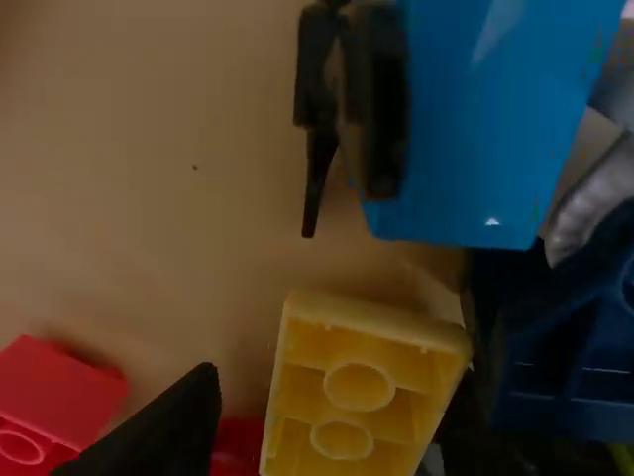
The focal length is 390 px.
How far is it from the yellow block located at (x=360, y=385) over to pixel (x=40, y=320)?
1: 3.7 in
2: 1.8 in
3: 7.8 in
1: 3.7 in
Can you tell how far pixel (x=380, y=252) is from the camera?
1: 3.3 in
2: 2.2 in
1: 3.3 in
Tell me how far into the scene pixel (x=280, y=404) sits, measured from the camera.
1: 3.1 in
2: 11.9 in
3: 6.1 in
1: 3.1 in
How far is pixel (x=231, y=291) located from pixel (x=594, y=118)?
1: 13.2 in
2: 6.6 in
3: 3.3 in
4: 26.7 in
3: 3.3 in
